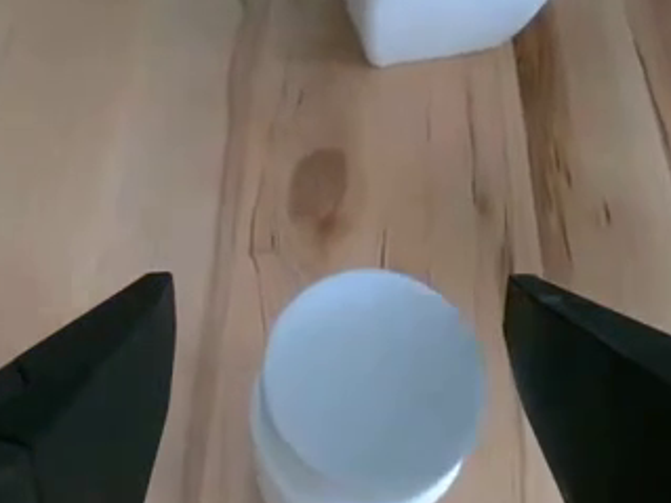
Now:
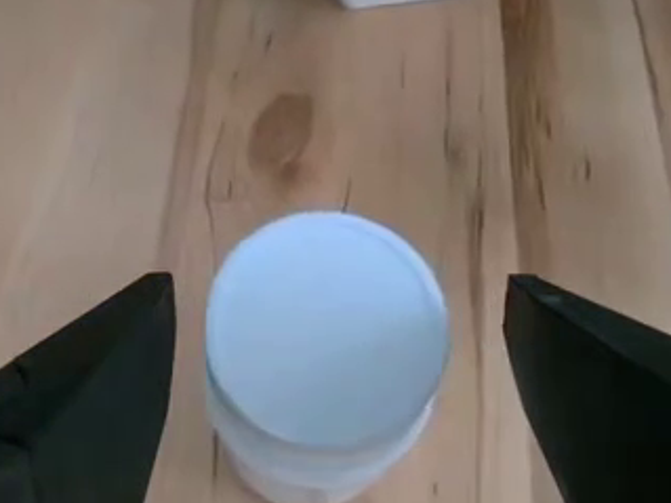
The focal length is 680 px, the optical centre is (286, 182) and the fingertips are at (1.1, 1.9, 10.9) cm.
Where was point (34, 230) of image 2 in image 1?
[86, 283]
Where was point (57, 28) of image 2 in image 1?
[99, 88]
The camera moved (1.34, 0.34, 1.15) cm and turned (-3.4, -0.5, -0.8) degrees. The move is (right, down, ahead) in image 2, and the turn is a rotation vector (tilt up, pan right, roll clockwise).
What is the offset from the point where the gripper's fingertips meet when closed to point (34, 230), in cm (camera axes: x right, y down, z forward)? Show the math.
Match in image 1: (86, 283)
Lens distortion: small
Corrected for the turn = (86, 283) rotated by (3.4, 0.5, 0.8) degrees = (93, 239)
Shift in x = 93 − 34 = 59 px
Pixels from centre = 93 − 286 = -193 px
Depth = (focal length × move right − pixels from centre × move ahead) / shift = (680 × 1.34 − (-193) × 1.15) / 59 = (911.2 − (-221.95)) / 59 = 1133.15 / 59 = 19.2 cm
Right of the camera = (x − centre x) × depth / focal length = (34 − 286) × 19.2 / 680 = -7.1 cm
Down from the camera = (y − centre y) × depth / focal length = (230 − 182) × 19.2 / 680 = 1.4 cm
Offset = (right, down, depth) − fingertips = (-7.1, 1.4, 19.2) − (1.1, 1.9, 10.9) = (-8.2, -0.5, 8.3) cm
Is that point where the fingertips would close? no
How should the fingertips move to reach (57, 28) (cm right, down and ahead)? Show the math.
Match in image 1: (99, 88)
Lens distortion: small
Corrected for the turn = (99, 88) rotated by (3.4, 0.5, 0.8) degrees = (105, 44)
Shift in x = 105 − 57 = 48 px
Pixels from centre = 105 − 286 = -181 px
Depth = (focal length × move right − pixels from centre × move ahead) / shift = (680 × 1.34 − (-181) × 1.15) / 48 = (911.2 − (-208.15)) / 48 = 1119.35 / 48 = 23.3 cm
Right of the camera = (x − centre x) × depth / focal length = (57 − 286) × 23.3 / 680 = -7.8 cm
Down from the camera = (y − centre y) × depth / focal length = (28 − 182) × 23.3 / 680 = -5.3 cm
Offset = (right, down, depth) − fingertips = (-7.8, -5.3, 23.3) − (1.1, 1.9, 10.9) = (-8.9, -7.2, 12.4) cm
Is that point where the fingertips would close? no
